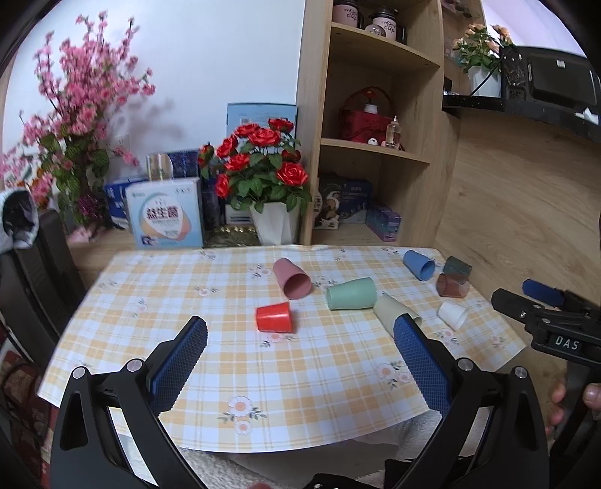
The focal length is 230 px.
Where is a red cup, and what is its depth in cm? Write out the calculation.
Pixel: (274, 316)
Edge pixels: (271, 304), (276, 333)
Size in pixels = √((276 - 271)² + (333 - 304)²) = 29 px
Physical size ≈ 5.6 cm
Distance from the camera = focal length × physical size / size in pixels = 230 × 5.6 / 29 = 44.4 cm
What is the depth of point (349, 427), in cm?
27.6
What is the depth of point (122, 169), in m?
0.812
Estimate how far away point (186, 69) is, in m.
0.665
